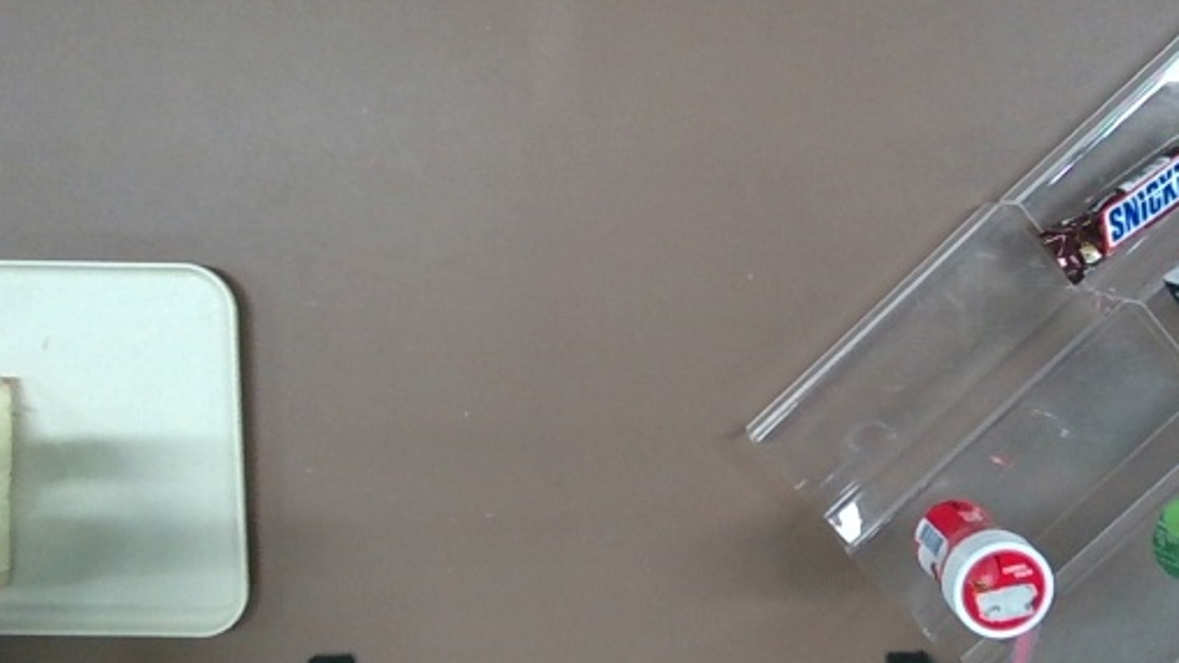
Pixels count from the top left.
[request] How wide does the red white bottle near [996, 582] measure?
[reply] 4.8 centimeters
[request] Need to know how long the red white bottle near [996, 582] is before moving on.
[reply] 7.7 centimeters
